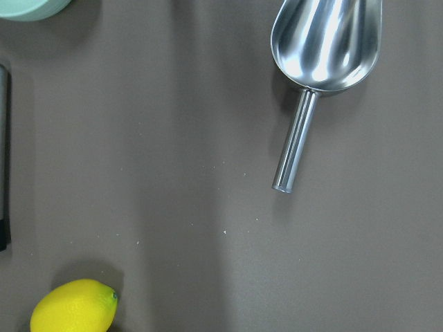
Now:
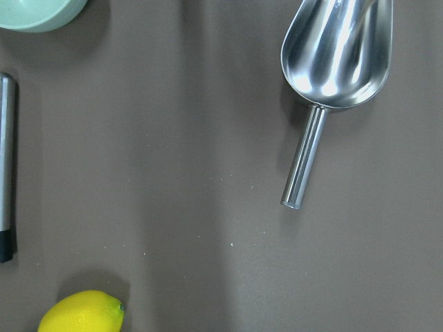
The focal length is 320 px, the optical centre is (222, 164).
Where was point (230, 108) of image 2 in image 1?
[222, 95]
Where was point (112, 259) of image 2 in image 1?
[106, 248]
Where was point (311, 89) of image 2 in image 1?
[301, 74]
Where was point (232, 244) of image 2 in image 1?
[225, 231]
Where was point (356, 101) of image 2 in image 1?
[347, 84]
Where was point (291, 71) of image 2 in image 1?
[281, 56]
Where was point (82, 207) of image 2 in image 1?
[75, 196]
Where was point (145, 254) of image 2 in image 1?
[138, 242]
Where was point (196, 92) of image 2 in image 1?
[188, 80]
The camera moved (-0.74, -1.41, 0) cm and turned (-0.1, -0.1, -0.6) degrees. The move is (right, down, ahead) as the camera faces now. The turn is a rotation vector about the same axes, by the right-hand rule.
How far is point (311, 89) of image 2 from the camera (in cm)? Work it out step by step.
Match in image 1: (301, 74)
Lens distortion: small
With the camera's turn undone = (301, 74) rotated by (0.1, 0.1, 0.6) degrees = (303, 74)
Parallax in y = 74 - 89 = -15 px
Pixels from centre = 74 - 164 = -90 px
Depth = (focal length * move down - pixels from centre * move ahead) / parallax = (320 * (-1.41) - (-90) * 0) / (-15) = (-451.2 - 0) / (-15) = -451.2 / (-15) = 30.1 cm
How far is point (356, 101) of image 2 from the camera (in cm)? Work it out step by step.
Match in image 1: (347, 84)
Lens distortion: small
With the camera's turn undone = (347, 84) rotated by (0.1, 0.1, 0.6) degrees = (349, 85)
Parallax in y = 85 - 101 = -16 px
Pixels from centre = 85 - 164 = -79 px
Depth = (focal length * move down - pixels from centre * move ahead) / parallax = (320 * (-1.41) - (-79) * 0) / (-16) = (-451.2 - 0) / (-16) = -451.2 / (-16) = 28.2 cm
